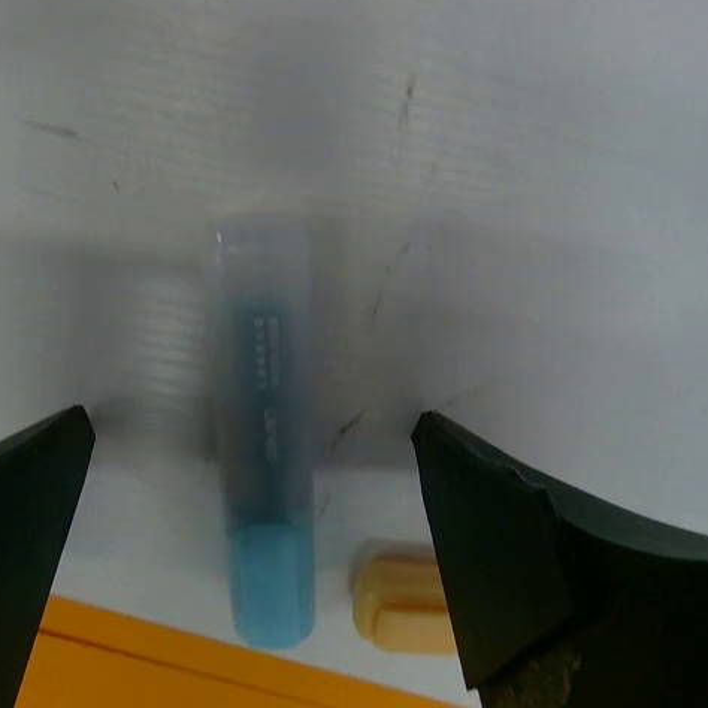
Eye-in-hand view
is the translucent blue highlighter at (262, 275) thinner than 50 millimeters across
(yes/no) Yes
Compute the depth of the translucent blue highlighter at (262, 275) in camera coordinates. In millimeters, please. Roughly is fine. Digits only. 135
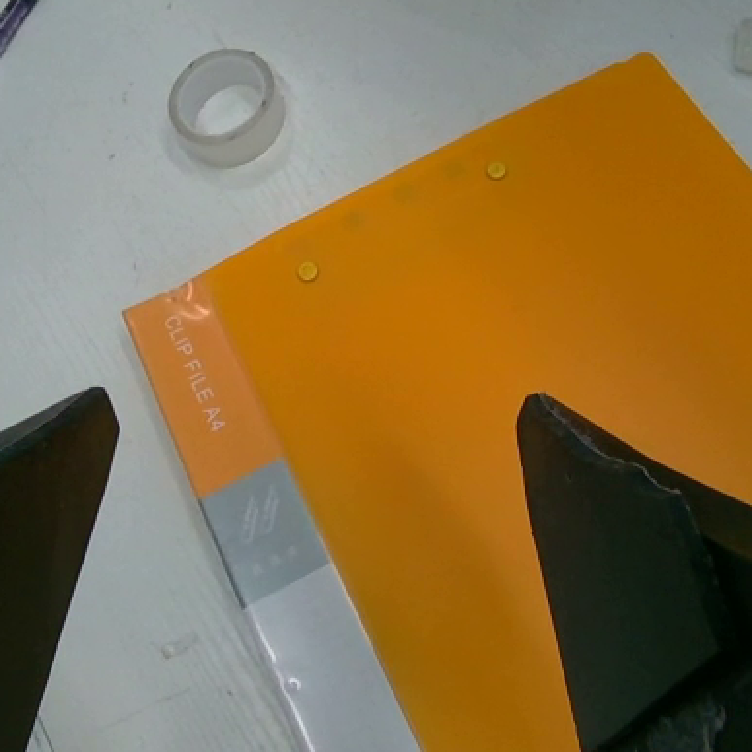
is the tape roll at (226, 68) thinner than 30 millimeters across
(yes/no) No
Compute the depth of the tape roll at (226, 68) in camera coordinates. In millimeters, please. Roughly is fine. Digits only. 352
